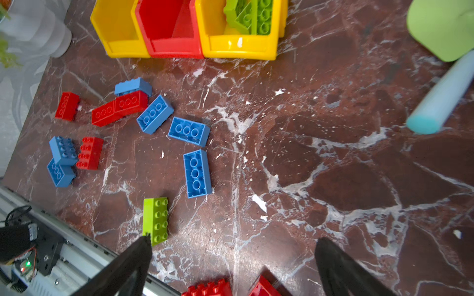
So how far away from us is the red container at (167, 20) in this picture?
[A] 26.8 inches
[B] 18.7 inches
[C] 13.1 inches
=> [C] 13.1 inches
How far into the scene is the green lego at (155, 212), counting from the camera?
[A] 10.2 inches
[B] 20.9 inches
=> [A] 10.2 inches
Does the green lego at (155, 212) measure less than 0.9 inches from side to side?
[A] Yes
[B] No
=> [B] No
